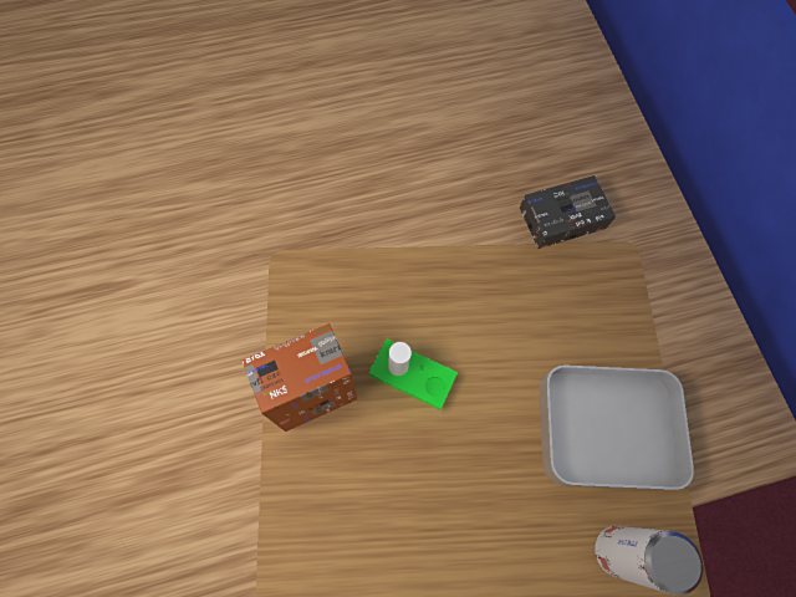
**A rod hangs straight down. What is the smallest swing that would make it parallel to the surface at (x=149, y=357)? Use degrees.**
90

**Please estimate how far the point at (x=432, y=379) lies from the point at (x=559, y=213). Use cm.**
28

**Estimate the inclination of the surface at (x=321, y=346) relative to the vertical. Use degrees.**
90

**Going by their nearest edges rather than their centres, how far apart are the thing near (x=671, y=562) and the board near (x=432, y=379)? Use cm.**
22

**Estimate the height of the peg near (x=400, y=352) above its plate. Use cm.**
6

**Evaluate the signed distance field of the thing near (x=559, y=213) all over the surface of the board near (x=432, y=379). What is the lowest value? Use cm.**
21

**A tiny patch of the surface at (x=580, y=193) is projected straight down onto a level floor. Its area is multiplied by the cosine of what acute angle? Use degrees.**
0

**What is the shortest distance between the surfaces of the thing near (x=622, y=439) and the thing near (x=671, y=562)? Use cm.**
4

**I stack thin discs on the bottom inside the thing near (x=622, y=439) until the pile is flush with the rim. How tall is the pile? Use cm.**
3

